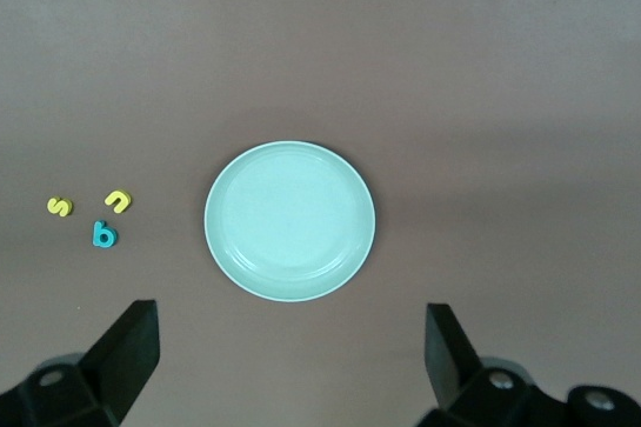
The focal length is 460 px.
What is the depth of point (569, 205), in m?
0.556
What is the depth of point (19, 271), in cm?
56.1
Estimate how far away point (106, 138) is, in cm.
52.9
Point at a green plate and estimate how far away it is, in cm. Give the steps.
Position in the image: (289, 220)
Edge pixels: (204, 221), (375, 221)
Size in pixels = 375 - 204 = 171 px
Physical size: about 19.9 cm
Distance = focal length * physical size / size in pixels = 460 * 19.9 / 171 = 53.5 cm
